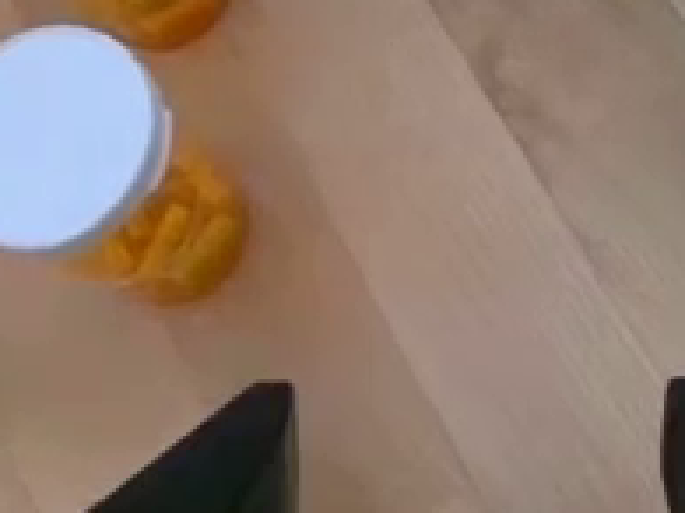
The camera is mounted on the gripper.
- Say the depth of the spot at pixel column 356, row 426. (Unit: m)
- about 0.246 meters
- What is the Euclidean distance between the spot at pixel column 5, row 511 and the spot at pixel column 356, row 426, in m?
- about 0.084 meters
- What is the distance between the camera and the spot at pixel column 331, row 72, in m?
- about 0.269 meters
- I'd like the distance from the camera to the spot at pixel column 412, row 279. (Unit: m)
- about 0.251 meters
- Find the distance between the spot at pixel column 426, row 184 and the spot at pixel column 412, row 279. (Unit: m)
- about 0.022 meters
- What depth does the camera see the spot at pixel column 5, row 511 at, in m?
- about 0.262 meters
